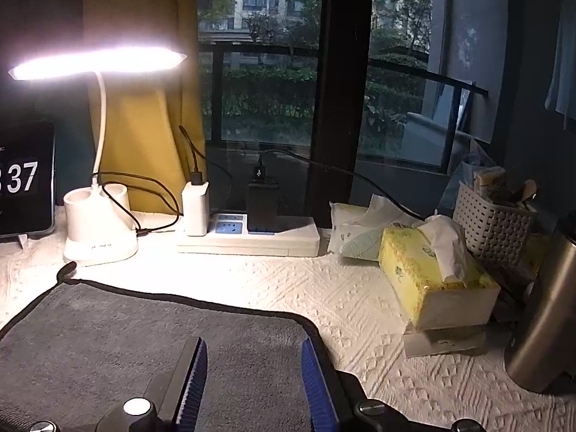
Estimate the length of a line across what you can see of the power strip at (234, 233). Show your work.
Actual size ≈ 18.5 cm
Endpoints: (177, 231), (319, 237)
Apparent size = √((319 - 177)² + (237 - 231)²) = 142 px
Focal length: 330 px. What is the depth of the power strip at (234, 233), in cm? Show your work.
Depth = focal length · actual size / apparent size = 330 · 18.5 / 142 = 43.0 cm
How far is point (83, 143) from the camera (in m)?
0.440
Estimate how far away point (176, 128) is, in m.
0.396
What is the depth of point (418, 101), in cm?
212.5
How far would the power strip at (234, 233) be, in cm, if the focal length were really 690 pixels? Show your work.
Depth = focal length · actual size / apparent size = 690 · 18.5 / 142 = 89.9 cm
